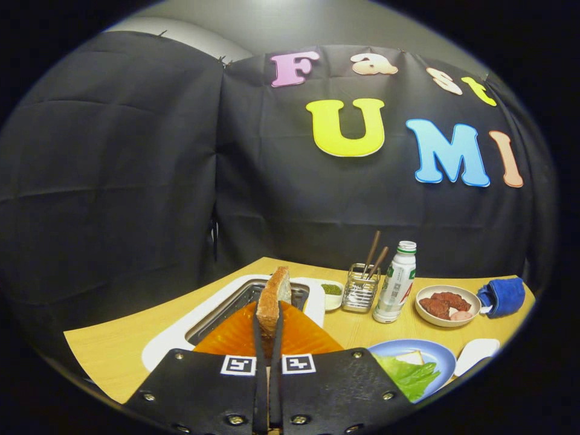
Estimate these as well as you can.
Between the spot at x=298, y=135 and the spot at x=142, y=251, the object deeper in the scene is the spot at x=298, y=135.
Looking through the camera, the spot at x=336, y=209 is about 27.6 in away.
In camera coordinates, the spot at x=110, y=169 has a depth of 16.8 in.
The spot at x=323, y=197 and the spot at x=366, y=254 sit about 11.4 in from each other.
From the viewpoint of this photo, the spot at x=366, y=254 is 26.2 in away.
As the crow flies, the spot at x=142, y=251 to the spot at x=336, y=209 is 29.6 in.
The spot at x=261, y=198 is at a depth of 31.8 in.
